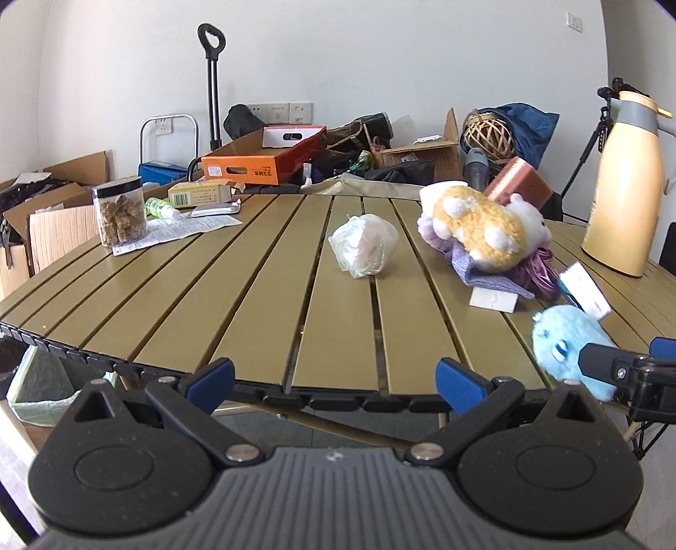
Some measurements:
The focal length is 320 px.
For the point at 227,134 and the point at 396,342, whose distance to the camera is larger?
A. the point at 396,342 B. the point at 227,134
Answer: B
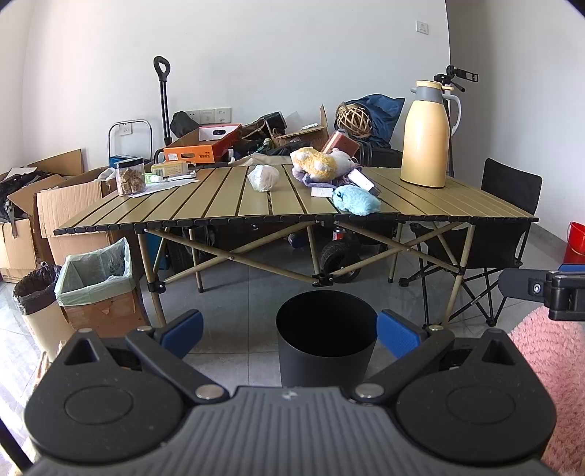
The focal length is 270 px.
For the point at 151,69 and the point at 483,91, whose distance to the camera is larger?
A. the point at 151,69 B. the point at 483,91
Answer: B
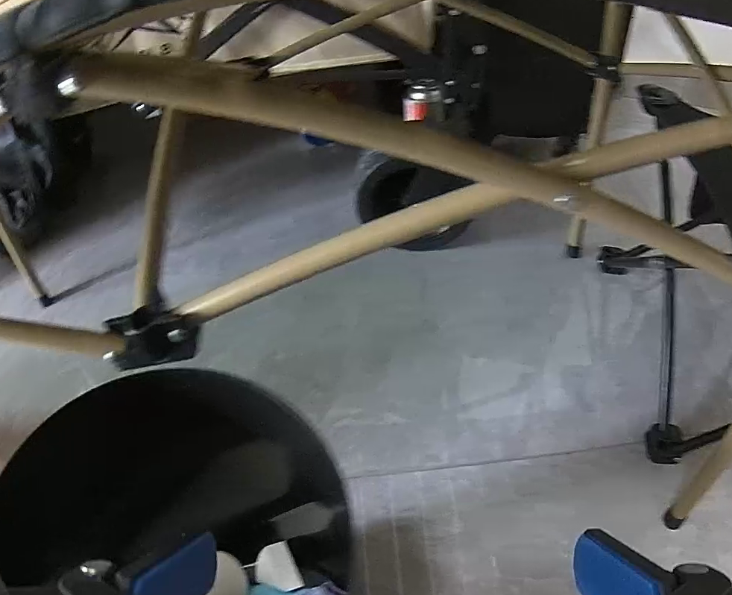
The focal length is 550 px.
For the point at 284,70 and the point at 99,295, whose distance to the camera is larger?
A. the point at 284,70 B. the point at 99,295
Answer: B
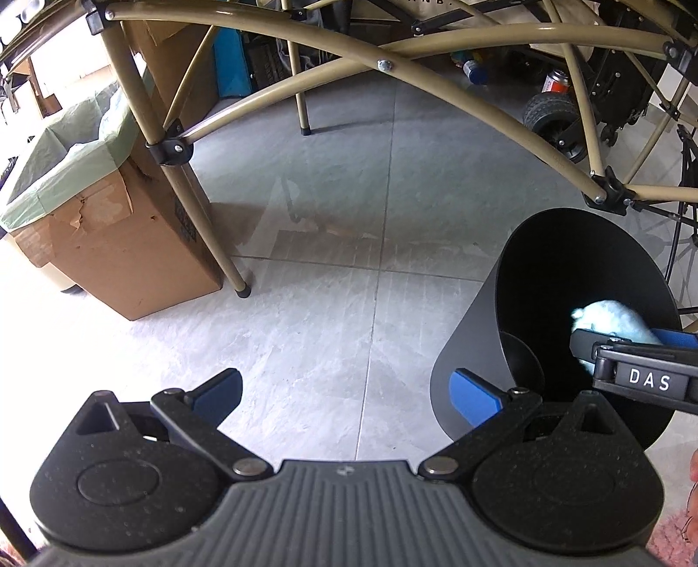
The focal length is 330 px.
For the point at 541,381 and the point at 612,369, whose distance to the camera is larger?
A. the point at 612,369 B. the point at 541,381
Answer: B
